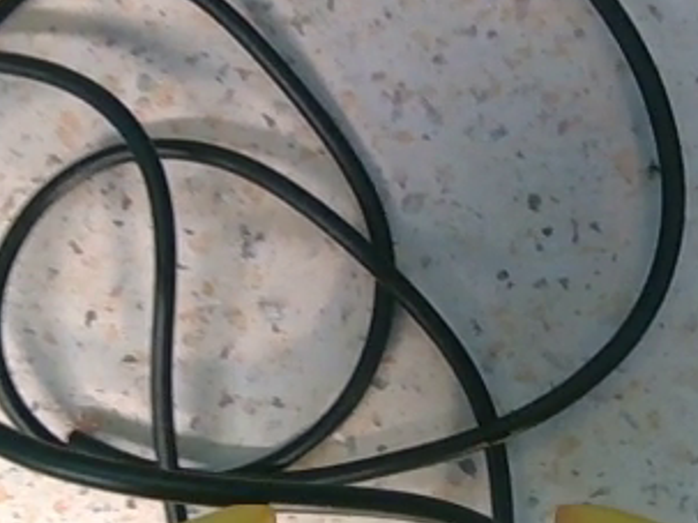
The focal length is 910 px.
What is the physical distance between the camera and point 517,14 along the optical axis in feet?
0.427

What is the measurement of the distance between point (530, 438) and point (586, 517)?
0.046m

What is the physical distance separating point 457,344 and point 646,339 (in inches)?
1.08

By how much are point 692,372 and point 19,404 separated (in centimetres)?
10.2

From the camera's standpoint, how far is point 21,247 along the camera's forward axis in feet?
0.475

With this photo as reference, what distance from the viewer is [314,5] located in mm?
135

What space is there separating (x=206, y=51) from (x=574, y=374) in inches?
2.89

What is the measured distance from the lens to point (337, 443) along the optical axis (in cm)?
13.7

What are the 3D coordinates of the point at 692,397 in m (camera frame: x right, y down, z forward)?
(0.050, 0.020, 0.128)

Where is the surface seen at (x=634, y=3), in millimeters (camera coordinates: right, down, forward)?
(42, -38, 127)

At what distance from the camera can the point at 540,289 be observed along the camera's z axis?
0.431 feet

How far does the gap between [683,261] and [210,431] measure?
0.246ft

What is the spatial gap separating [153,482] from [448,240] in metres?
0.056

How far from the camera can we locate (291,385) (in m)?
0.138

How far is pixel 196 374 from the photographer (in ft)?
0.462

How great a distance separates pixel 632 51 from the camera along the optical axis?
12.5 cm

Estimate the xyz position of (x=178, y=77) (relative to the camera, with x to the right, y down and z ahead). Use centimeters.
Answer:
(-2.6, -2.8, 13.9)

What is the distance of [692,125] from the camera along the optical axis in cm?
12.7
